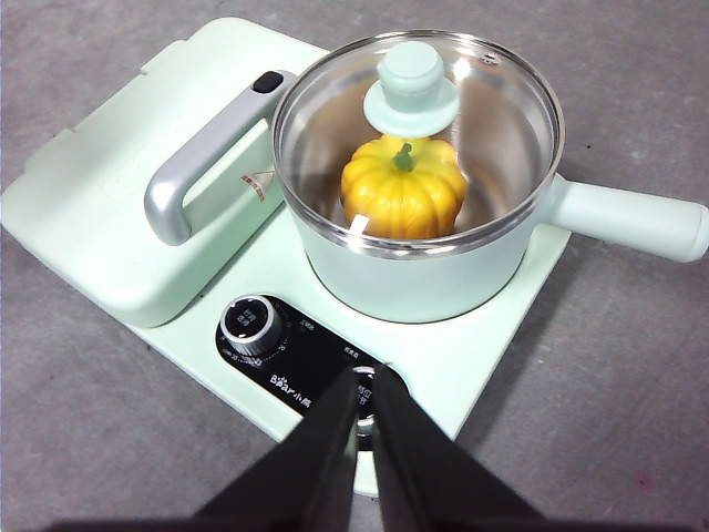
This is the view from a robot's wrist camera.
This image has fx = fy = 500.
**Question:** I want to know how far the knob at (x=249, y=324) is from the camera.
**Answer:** 29.8 cm

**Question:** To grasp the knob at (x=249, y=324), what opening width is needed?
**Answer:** 3.7 cm

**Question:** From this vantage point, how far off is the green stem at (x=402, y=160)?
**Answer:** 30.9 cm

